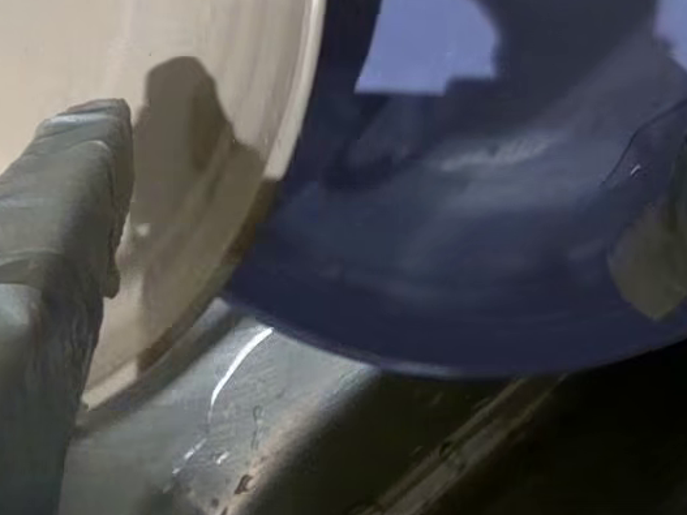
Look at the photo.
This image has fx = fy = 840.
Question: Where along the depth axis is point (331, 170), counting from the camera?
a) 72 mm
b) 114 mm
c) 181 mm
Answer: c)

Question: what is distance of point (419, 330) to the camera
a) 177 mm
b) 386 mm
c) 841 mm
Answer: a)

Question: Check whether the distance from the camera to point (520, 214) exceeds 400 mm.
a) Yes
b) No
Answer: b)

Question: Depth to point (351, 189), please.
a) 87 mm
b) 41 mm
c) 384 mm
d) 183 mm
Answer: d)

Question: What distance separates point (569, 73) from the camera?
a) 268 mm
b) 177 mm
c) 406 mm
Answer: b)

